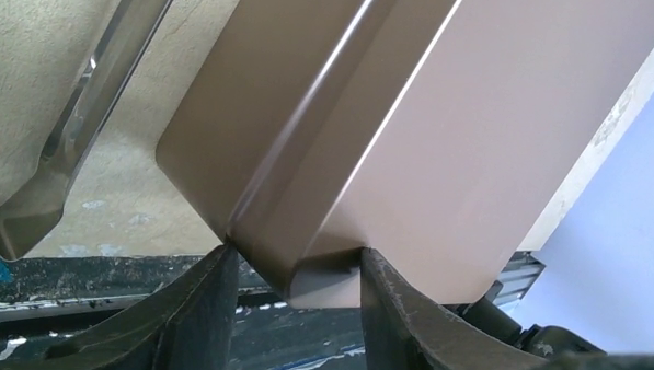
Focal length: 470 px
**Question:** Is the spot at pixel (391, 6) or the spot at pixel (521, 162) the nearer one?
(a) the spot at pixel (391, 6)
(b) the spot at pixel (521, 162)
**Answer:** a

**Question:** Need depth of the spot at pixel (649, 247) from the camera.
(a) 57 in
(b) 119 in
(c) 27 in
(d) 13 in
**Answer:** c

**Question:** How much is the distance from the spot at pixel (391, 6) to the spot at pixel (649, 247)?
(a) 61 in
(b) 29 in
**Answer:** b

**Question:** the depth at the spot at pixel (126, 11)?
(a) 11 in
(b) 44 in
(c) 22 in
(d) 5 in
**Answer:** d

